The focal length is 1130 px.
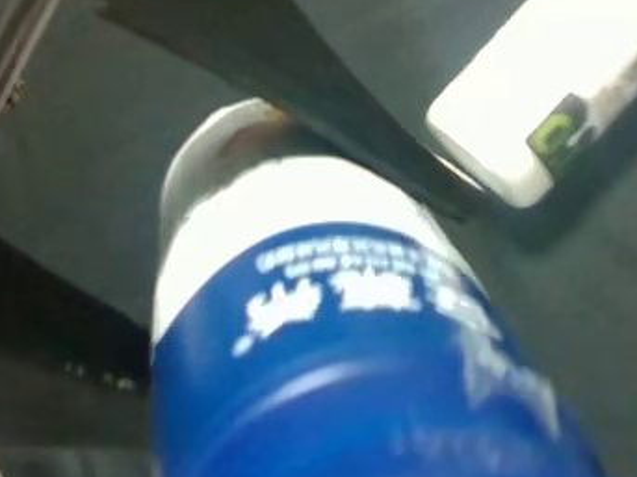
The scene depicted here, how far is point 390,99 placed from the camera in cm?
48.0

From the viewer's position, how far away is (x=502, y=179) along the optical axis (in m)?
0.41

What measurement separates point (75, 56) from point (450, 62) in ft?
0.59

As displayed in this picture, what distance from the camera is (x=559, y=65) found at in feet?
1.33

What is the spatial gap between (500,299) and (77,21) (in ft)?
0.81

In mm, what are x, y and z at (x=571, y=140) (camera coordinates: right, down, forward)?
(92, -36, 412)

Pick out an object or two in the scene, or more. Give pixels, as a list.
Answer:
- blue cap (385,476)

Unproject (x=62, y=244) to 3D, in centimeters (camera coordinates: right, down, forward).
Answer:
(-11.4, 0.3, 51.7)

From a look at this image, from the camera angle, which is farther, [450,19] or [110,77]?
[110,77]

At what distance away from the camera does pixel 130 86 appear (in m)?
0.53

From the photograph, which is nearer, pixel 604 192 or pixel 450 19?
pixel 604 192

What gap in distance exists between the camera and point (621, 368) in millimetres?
421

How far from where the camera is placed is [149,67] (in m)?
0.53

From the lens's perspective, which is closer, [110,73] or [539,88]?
[539,88]

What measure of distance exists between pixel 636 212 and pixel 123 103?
0.776ft

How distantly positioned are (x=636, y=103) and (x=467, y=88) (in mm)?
73

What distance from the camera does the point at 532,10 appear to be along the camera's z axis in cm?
41.5

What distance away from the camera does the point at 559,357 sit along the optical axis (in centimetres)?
43.0
